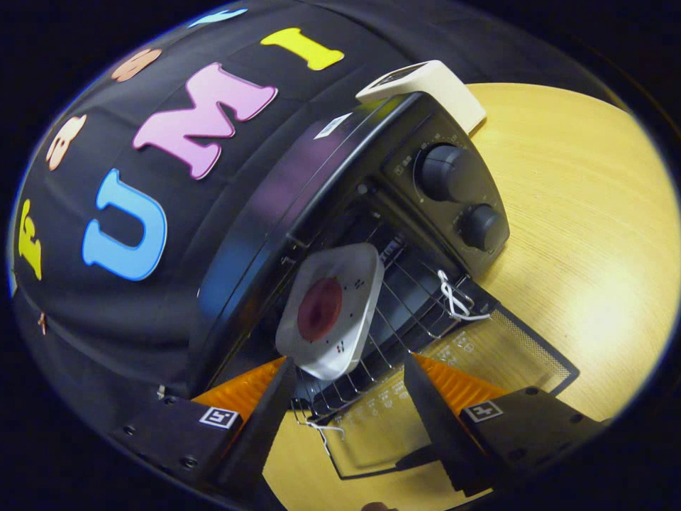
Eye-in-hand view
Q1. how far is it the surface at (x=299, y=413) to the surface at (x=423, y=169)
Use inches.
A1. 12.1in

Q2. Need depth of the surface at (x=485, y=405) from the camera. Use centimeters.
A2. 5.7cm

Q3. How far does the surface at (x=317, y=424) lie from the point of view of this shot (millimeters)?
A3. 188mm

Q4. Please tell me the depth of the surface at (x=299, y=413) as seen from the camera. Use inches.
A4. 8.5in

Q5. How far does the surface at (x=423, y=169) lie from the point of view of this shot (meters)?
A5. 0.109m

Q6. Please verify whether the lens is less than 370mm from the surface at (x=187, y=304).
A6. no

